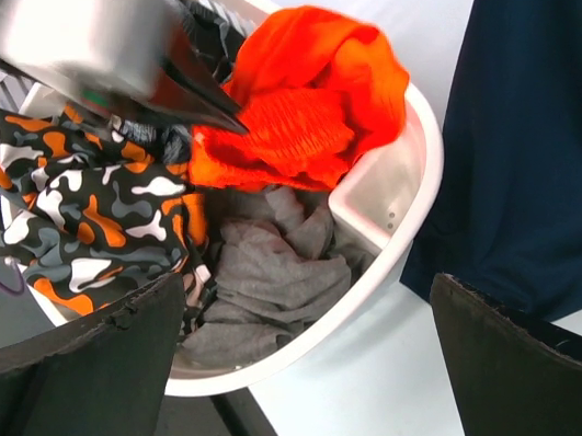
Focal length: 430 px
Query: Which is closer to the camera if you compare the hanging navy garment @ [547, 119] and the grey garment @ [274, 278]?
Result: the hanging navy garment
Query: The spot at [381, 151] is less than 8 in from camera, true?
Result: no
Query: Is the spot at [516, 113] more than 20 in from where the picture was taken?
Result: no
Query: Out of the spot at [538, 117] and the spot at [432, 214], which is closer in?
Result: the spot at [538, 117]
Query: What's the camera's distance to the spot at [21, 238]? [inches]
Result: 13.8 in
Query: Tell me the distance between the camera and the spot at [371, 340]. [inches]
Result: 16.7 in
Query: Estimate the camera's range to the spot at [15, 387]. [inches]
Result: 2.6 in
